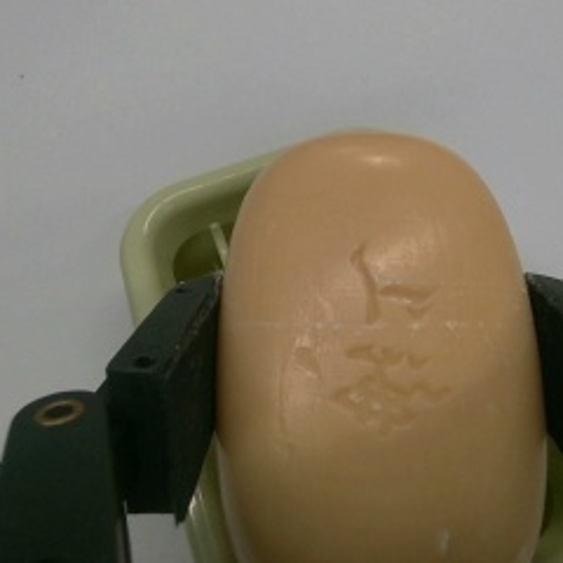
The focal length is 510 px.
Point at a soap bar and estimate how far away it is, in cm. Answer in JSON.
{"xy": [383, 451], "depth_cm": 7.1}
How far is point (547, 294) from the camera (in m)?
0.088
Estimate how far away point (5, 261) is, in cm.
16.5
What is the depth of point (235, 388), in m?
0.079
